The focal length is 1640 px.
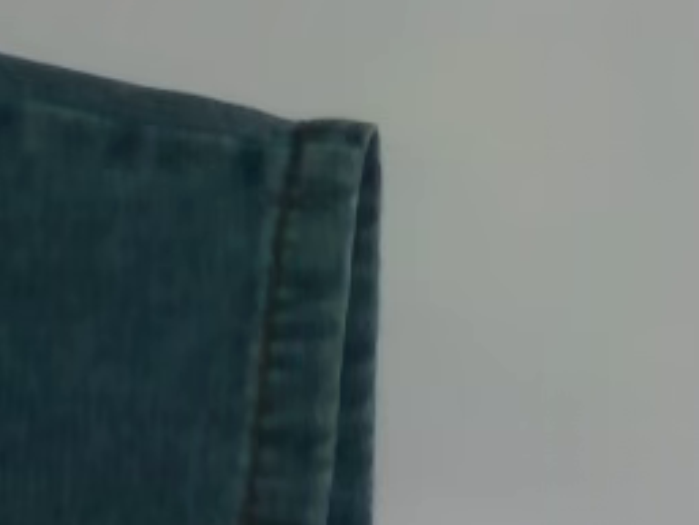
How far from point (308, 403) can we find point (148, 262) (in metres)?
0.05

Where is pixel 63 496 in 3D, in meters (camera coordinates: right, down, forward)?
(-0.054, 0.044, 0.315)

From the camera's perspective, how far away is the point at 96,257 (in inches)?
13.56

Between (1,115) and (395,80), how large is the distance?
3.60 inches

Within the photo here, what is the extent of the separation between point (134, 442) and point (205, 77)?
96mm

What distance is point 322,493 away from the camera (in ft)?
1.05

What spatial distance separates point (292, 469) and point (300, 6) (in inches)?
4.91

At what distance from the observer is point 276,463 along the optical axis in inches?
12.74

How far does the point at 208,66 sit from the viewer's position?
38.1 cm

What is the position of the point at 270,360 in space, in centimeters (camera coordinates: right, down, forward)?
(-1.6, 2.0, 33.5)

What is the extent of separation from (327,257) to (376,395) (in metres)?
0.03

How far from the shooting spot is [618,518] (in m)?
0.33

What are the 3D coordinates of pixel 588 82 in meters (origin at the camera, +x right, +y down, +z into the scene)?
(0.057, -0.043, 0.392)

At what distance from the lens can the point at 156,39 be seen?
0.38 m

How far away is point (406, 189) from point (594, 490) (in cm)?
8.0

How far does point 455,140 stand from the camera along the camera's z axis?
1.241ft

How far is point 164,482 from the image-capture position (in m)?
0.32

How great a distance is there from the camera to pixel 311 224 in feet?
1.15
